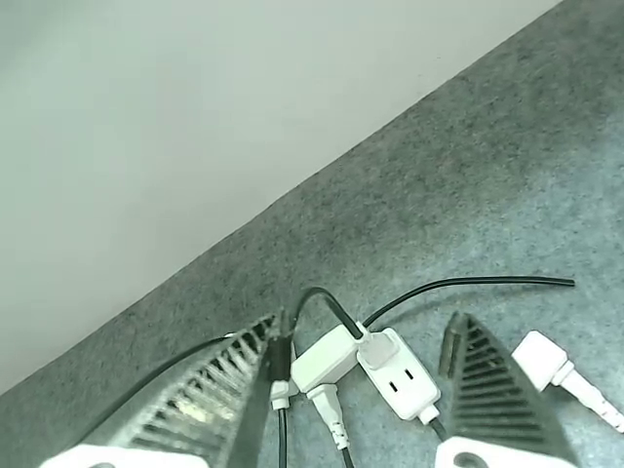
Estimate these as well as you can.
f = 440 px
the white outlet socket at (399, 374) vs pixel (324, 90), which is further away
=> Pixel (324, 90) lies farther out.
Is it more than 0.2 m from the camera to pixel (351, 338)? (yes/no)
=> yes
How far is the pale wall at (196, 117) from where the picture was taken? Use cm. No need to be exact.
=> Close to 29 cm.
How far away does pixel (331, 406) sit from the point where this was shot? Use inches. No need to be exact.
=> Close to 11 in.
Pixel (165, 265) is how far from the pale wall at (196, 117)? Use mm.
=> Straight line: 157 mm.
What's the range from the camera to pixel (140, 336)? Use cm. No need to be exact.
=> 40 cm from the camera.
